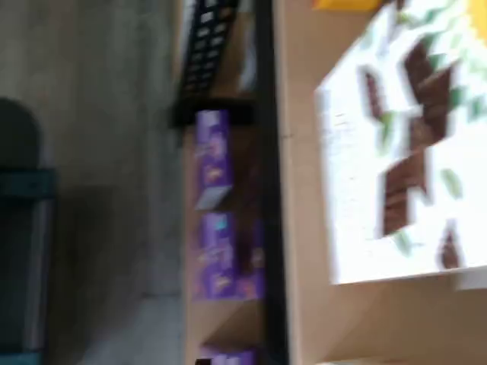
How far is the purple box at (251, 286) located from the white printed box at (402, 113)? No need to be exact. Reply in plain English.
65 cm

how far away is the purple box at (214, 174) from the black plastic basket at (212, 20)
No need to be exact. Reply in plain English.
roughly 25 cm

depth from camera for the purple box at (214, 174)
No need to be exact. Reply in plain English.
Around 79 cm.

